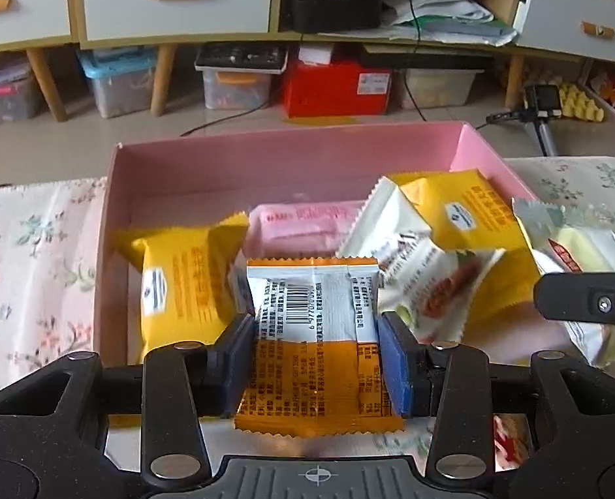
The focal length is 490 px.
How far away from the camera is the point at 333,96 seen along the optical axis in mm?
1021

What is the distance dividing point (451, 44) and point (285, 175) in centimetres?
78.7

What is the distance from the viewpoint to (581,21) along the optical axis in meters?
0.94

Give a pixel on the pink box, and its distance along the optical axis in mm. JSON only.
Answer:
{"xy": [294, 151], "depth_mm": 323}

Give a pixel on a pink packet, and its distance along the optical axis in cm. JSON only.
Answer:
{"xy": [300, 223], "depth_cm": 26.6}

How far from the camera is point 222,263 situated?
23.2 cm

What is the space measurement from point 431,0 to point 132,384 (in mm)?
1046

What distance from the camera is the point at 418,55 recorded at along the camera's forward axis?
99.6cm

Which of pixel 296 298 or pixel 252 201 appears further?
pixel 252 201

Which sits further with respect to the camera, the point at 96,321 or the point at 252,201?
the point at 252,201

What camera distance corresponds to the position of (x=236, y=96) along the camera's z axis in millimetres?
1012

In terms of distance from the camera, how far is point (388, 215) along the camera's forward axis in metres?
0.24

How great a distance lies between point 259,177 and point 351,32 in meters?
0.71

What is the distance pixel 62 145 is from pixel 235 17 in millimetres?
440

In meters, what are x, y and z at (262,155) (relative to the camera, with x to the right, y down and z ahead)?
(-0.030, -0.062, 0.317)

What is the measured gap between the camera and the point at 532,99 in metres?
0.97

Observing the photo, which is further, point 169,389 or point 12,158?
point 12,158

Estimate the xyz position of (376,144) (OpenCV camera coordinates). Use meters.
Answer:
(0.048, -0.073, 0.335)

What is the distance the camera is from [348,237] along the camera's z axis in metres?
0.24
